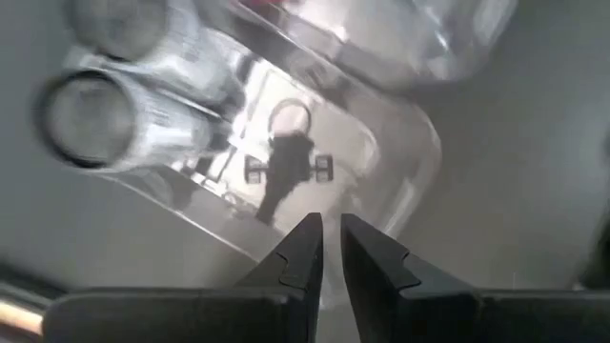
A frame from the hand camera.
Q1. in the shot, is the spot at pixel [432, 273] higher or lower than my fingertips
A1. lower

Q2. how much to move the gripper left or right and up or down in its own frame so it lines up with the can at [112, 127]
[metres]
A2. 0.118 metres left, then 0.022 metres up

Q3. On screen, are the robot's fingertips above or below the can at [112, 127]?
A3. below

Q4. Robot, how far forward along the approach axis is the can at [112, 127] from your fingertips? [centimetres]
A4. 7.1 centimetres

